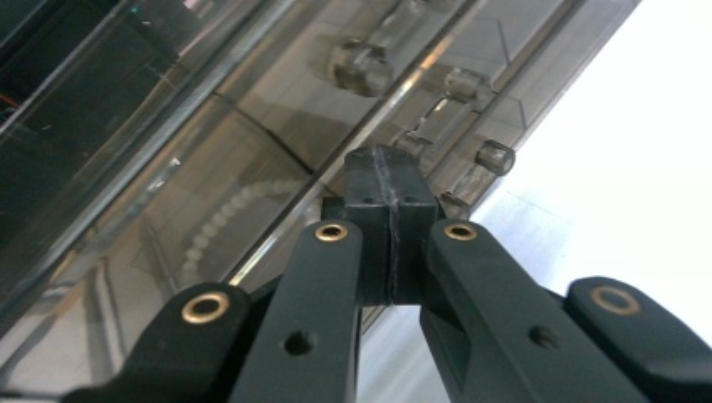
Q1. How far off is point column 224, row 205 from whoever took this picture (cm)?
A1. Around 8.1 cm.

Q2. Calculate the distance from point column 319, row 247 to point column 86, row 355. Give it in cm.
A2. Straight line: 5.6 cm.

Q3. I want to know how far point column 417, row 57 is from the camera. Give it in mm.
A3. Its depth is about 93 mm.

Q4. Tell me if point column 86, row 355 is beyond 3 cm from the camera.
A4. Yep

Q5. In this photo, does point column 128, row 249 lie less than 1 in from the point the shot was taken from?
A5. Nope

